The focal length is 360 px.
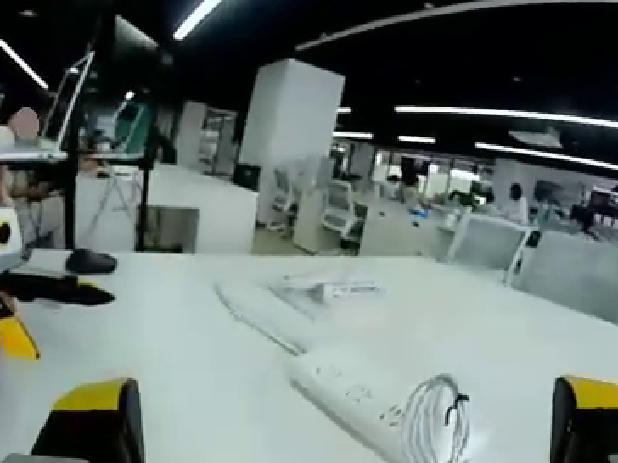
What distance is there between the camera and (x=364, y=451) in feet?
0.870

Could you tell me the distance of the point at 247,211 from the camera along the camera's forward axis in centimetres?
230.3

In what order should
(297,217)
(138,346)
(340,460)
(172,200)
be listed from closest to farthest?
(340,460), (138,346), (172,200), (297,217)

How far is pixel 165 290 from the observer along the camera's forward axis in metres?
0.544

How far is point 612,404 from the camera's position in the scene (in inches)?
2.54

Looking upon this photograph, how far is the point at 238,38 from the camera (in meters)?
4.403

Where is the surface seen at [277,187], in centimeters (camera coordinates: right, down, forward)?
(-41.9, -58.2, 472.5)

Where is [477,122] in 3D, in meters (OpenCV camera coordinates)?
(2.222, -1.462, 4.255)

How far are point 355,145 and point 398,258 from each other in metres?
4.258

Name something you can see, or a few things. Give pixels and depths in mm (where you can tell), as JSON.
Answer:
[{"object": "coiled white cable", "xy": [438, 426]}, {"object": "white oblong plastic power strip", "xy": [359, 396], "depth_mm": 313}]

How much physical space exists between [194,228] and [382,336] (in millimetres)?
1928

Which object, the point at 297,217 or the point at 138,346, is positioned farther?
the point at 297,217

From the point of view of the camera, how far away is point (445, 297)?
761 millimetres

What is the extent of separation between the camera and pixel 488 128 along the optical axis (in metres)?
4.178

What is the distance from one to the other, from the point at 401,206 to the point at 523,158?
7.176ft

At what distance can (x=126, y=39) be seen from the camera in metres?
1.373

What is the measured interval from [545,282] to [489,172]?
144.78 inches

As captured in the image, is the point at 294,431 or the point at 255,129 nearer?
the point at 294,431
